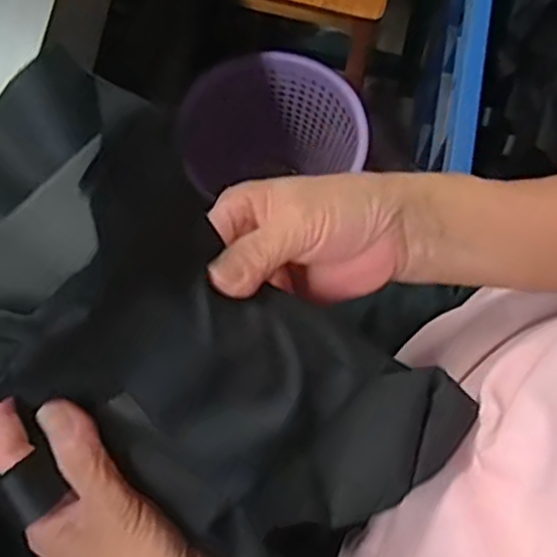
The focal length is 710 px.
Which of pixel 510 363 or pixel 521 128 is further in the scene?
pixel 521 128

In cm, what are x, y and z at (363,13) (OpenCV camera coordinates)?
(10.9, -34.3, 91.6)

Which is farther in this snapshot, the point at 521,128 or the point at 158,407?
the point at 521,128

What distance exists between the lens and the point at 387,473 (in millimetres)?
300

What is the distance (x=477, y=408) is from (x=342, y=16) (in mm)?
683

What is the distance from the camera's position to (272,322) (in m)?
0.320

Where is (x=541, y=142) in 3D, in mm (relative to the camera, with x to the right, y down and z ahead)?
(286, -149, 789)

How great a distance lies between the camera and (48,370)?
32.5 cm

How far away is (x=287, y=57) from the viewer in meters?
1.037

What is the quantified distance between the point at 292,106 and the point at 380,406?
2.802 ft

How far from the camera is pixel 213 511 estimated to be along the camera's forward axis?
0.341m

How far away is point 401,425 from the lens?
31.2 cm

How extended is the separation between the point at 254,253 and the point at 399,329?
209mm

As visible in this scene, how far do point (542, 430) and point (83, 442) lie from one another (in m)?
0.198

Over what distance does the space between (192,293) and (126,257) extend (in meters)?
0.031

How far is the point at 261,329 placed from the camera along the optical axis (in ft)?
1.033

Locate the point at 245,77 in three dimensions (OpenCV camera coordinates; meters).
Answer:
(-0.052, -0.310, 1.083)

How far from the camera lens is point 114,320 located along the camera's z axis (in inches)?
12.18

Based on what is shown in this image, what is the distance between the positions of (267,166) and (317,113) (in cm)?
16.6

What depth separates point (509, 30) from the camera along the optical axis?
34.91 inches

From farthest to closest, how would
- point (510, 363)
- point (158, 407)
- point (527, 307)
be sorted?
point (527, 307) > point (510, 363) > point (158, 407)

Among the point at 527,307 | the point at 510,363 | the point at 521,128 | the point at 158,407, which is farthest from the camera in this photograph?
the point at 521,128

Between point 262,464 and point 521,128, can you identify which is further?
point 521,128
